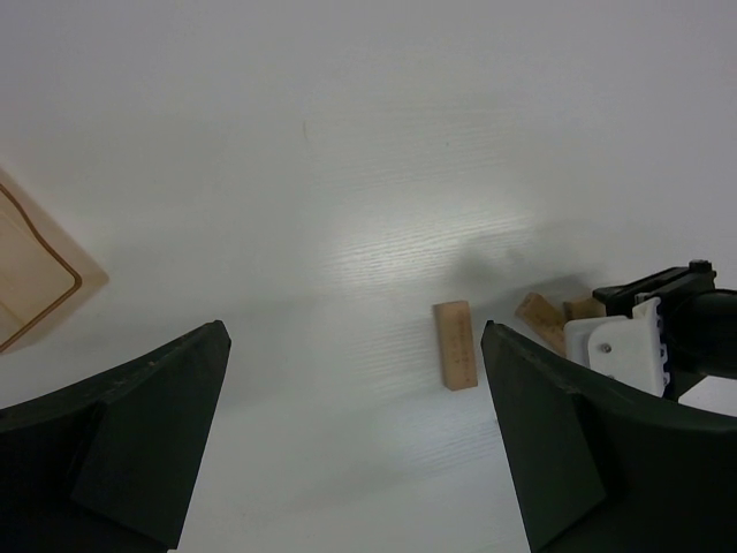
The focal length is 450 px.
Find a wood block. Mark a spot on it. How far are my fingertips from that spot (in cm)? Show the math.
Where the fingertips would meet: at (352, 333), depth ≈ 14.9 cm
Wood block: at (451, 316), depth ≈ 38.2 cm
Ahead = object depth - fingertip depth = 38.2 - 14.9 = 23.3 cm
Right of the fingertips ≈ 7.4 cm
Down from the fingertips ≈ 1.5 cm
Straight-line distance = √(ahead² + right² + down²) = √(23.3² + 7.4² + 1.5²) = 24.5 cm
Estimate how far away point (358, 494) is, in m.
0.378
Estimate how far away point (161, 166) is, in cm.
33.9
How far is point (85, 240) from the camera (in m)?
0.328
